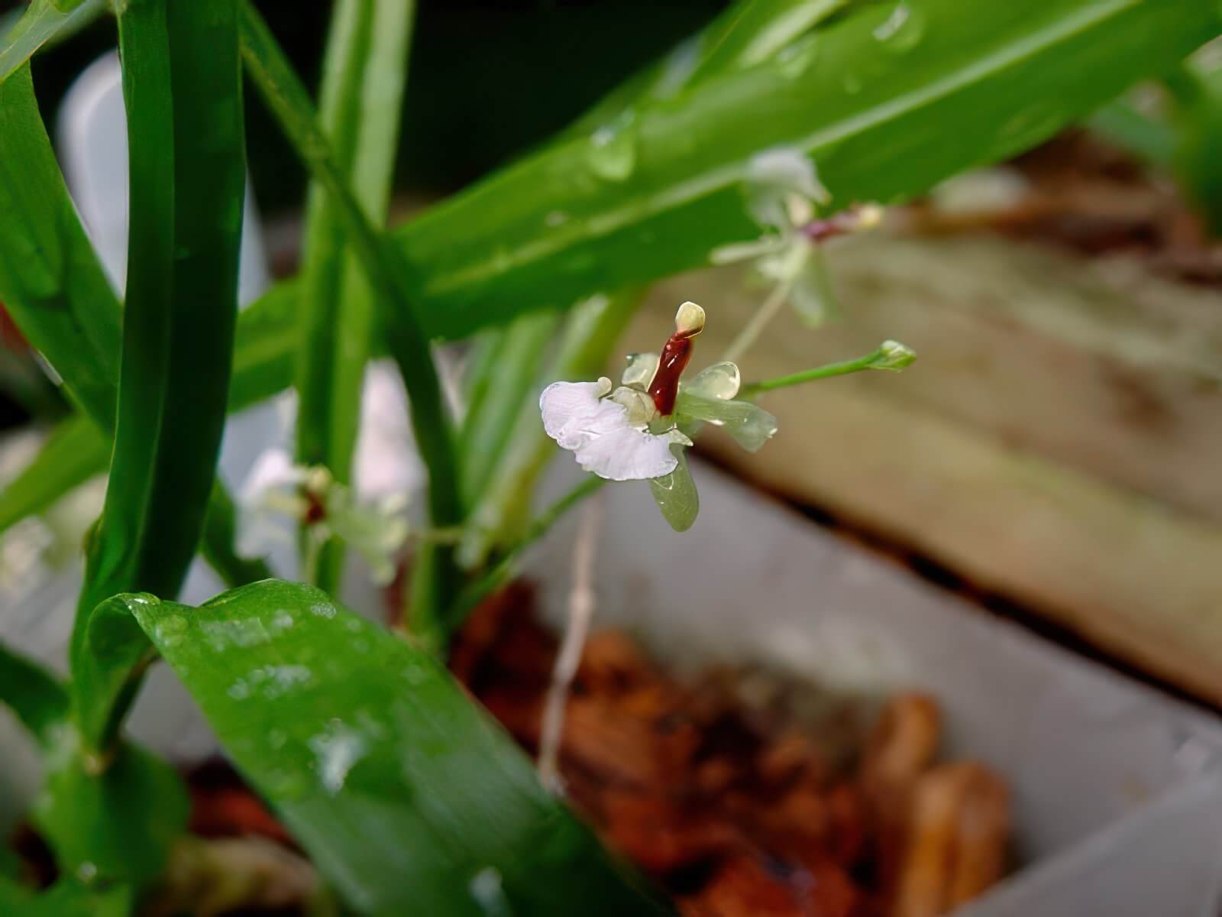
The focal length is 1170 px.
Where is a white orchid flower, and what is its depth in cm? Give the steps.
Pixel: (654, 417)
Edge pixels: (551, 437), (771, 415)
Size in the image = sqrt((771 - 551)**2 + (437 - 415)**2) = 221 px
Physical size ~ 1.5 cm
Distance from the camera = focal length * physical size / size in the image = 1170 * 1.5 / 221 = 7.9 cm
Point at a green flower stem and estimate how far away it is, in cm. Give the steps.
Pixel: (824, 372)
Edge pixels: (738, 391), (910, 360)
Size in the image = sqrt((910 - 738)**2 + (391 - 360)**2) = 175 px
Physical size ~ 1.3 cm
Distance from the camera = focal length * physical size / size in the image = 1170 * 1.3 / 175 = 8.7 cm
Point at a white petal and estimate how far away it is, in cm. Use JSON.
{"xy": [627, 455], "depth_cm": 7.7}
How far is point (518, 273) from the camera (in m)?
0.115
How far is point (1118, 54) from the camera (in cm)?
10.3
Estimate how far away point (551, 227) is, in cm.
11.4
